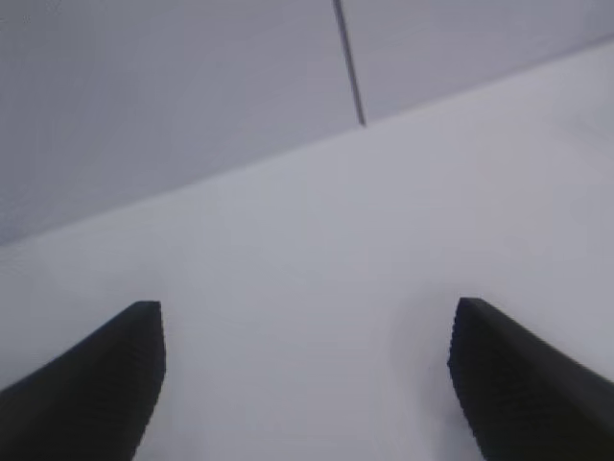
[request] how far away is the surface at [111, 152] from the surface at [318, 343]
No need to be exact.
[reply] 29 cm
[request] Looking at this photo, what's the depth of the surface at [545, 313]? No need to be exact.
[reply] 37 cm
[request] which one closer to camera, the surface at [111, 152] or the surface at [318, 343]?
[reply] the surface at [318, 343]
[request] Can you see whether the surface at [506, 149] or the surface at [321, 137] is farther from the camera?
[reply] the surface at [321, 137]
